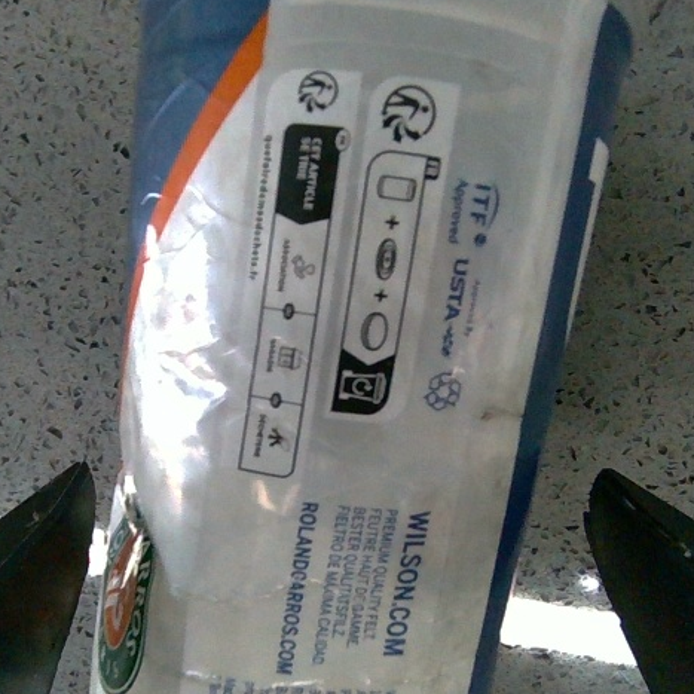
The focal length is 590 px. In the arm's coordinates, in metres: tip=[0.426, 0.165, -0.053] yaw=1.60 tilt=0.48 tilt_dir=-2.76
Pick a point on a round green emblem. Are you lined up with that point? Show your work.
Round green emblem: at (118, 641)
Where the gripper would land: (327, 483)
Error right in the image ≈ -0.029 m
Error up in the image ≈ -0.019 m
Image right, in the arm's axes = (cos(yaw), sin(yaw)) = (cos(1.60), sin(1.60)) = (-0.029, 1.000)
Image up, in the arm's axes = (-sin(yaw), cos(yaw)) = (-1.000, -0.029)
Move = error right × image right + error up × image up = -0.029 × (-0.029, 1.000) + (-0.019) × (-1.000, -0.029) = (0.020, -0.028) m
New position = tip + move = (0.426, 0.165) + (0.020, -0.028) = (0.446, 0.137) m
Distance to move = √(0.020² + (-0.028)²) = 0.034 m
Lined up (within 0.02 m)? 0.034 ≥ 0.02, so no
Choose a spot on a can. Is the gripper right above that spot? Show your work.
Can: at (372, 358)
Where the gripper would land: (327, 483)
Error right in the image ≈ 0.008 m
Error up in the image ≈ 0.024 m
Image right, in the arm's axes = (cos(yaw), sin(yaw)) = (cos(1.60), sin(1.60)) = (-0.029, 1.000)
Image up, in the arm's axes = (-sin(yaw), cos(yaw)) = (-1.000, -0.029)
Move = error right × image right + error up × image up = 0.008 × (-0.029, 1.000) + 0.024 × (-1.000, -0.029) = (-0.024, 0.007) m
New position = tip + move = (0.426, 0.165) + (-0.024, 0.007) = (0.402, 0.172) m
Distance to move = √((-0.024)² + 0.007²) = 0.025 m
Lined up (within 0.02 m)? 0.025 ≥ 0.02, so no
